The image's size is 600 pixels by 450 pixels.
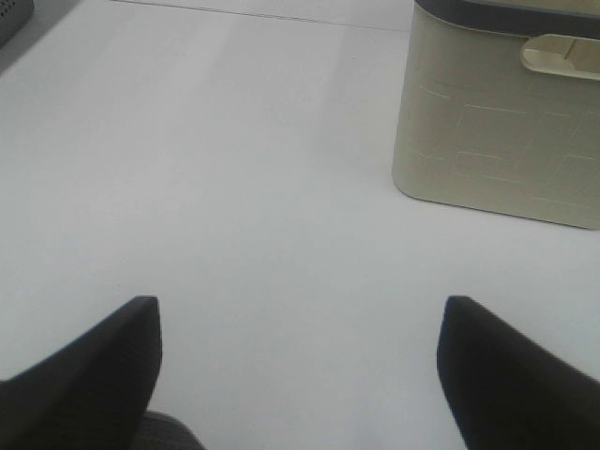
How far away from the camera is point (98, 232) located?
440mm

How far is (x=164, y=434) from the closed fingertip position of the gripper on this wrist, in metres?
0.250

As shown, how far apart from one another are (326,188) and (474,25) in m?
0.219

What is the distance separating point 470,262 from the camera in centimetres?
43.4

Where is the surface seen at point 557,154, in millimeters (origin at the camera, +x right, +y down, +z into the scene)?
(212, -45, 391)

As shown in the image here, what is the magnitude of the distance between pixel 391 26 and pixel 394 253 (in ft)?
1.324

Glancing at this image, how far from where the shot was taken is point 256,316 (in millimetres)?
391

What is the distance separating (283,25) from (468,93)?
1.326 feet

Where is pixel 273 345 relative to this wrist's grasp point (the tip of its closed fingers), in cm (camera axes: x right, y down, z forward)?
(-2.2, 7.8, 25.6)

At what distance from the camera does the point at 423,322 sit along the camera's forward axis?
0.394 metres

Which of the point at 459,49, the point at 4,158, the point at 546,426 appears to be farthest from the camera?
the point at 4,158

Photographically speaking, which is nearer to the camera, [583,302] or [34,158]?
[583,302]

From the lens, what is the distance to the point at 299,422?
0.340 metres

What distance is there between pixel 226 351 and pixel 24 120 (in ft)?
1.213

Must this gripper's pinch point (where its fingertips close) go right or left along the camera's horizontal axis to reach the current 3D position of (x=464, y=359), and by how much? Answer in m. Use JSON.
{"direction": "right", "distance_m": 0.037}

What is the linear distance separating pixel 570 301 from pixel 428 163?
17.0cm

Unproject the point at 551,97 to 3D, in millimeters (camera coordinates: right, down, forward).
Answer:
(184, -81, 347)

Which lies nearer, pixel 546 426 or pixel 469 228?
pixel 546 426

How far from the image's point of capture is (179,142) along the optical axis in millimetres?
523

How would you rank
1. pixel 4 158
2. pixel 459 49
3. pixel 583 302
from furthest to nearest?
1. pixel 4 158
2. pixel 583 302
3. pixel 459 49

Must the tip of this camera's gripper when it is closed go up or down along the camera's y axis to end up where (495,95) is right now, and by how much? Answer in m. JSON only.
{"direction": "up", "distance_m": 0.117}

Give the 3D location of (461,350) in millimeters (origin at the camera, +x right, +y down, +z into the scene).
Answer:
(37, 32, 107)

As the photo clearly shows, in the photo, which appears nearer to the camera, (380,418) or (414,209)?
(380,418)

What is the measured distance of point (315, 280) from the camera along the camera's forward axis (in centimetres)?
41.6

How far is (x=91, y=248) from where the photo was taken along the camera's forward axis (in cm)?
42.9

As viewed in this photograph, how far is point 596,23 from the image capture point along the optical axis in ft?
0.971

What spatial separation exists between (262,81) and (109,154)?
0.689 ft
